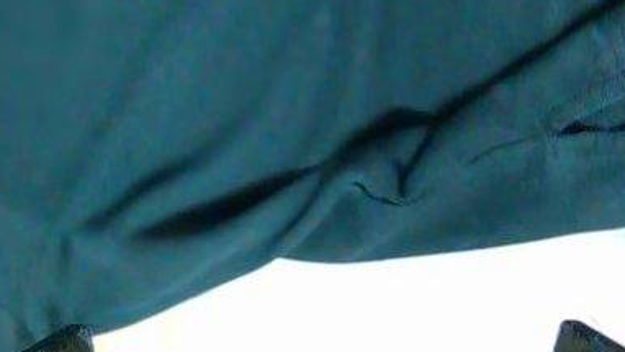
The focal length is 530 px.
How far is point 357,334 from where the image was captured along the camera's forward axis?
0.900 ft

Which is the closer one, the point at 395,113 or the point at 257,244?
the point at 395,113

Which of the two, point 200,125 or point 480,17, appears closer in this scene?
point 480,17

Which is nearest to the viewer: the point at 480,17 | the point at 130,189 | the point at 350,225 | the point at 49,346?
the point at 49,346

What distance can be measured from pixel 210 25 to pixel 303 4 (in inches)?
1.84

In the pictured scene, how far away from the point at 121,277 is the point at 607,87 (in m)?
0.262

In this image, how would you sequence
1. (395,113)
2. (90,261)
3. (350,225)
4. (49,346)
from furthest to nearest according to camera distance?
(90,261) > (350,225) > (395,113) > (49,346)

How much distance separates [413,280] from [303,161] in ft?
0.258

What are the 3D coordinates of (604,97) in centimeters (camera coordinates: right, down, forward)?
(11.7, -3.2, 21.0)

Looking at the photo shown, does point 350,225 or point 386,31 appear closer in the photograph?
point 386,31

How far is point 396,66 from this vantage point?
9.09 inches

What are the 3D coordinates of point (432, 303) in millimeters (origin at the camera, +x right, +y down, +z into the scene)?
(59, 62, 258)

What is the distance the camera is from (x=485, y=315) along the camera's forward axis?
0.252 m

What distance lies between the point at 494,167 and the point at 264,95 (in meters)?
0.110

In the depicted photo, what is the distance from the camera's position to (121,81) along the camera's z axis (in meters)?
0.270

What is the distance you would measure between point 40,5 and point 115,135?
0.247 feet

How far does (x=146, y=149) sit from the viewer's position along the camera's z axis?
27.7 cm

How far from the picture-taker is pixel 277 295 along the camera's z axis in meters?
0.281

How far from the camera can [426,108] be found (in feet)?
0.763

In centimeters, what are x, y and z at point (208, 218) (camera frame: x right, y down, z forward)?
(-5.4, 2.2, 27.8)

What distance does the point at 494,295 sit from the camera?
0.814 feet

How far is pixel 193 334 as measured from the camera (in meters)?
0.304

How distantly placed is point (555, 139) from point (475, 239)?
56 mm
